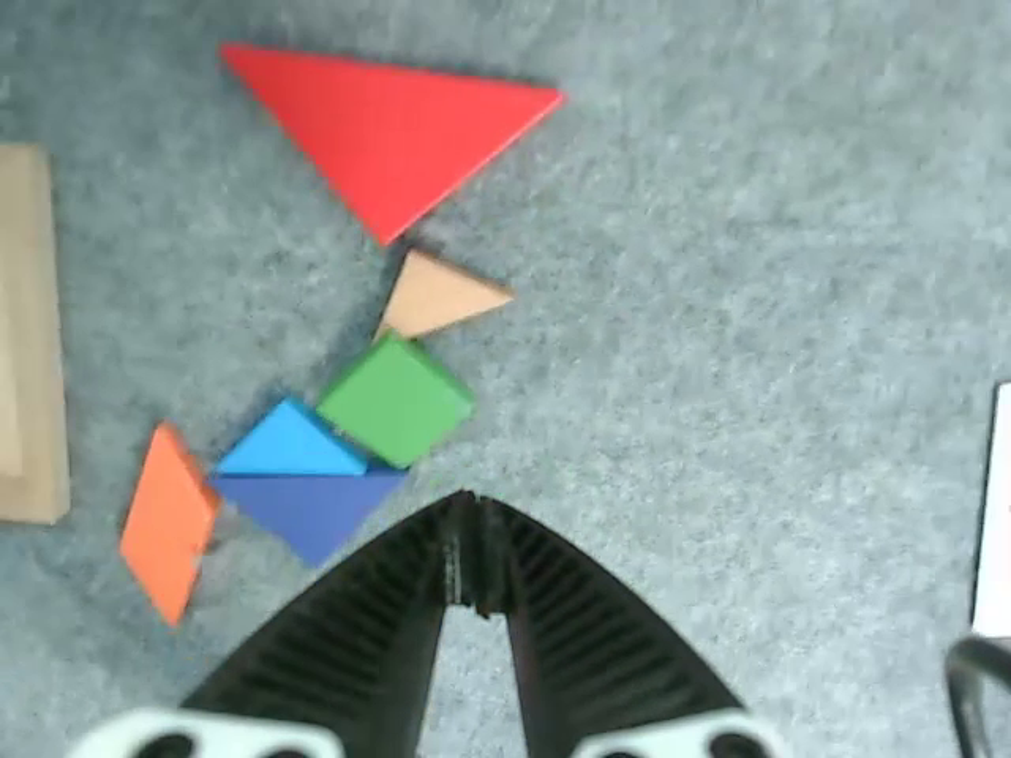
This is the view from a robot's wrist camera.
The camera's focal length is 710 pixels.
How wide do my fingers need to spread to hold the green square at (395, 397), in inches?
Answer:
roughly 1.4 inches
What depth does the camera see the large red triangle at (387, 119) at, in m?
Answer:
roughly 0.199 metres
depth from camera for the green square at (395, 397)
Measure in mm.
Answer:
roughly 219 millimetres
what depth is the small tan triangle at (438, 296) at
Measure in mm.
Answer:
roughly 214 millimetres
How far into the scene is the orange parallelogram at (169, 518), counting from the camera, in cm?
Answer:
roughly 23.5 centimetres
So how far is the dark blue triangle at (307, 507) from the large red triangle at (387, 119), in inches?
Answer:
roughly 4.9 inches
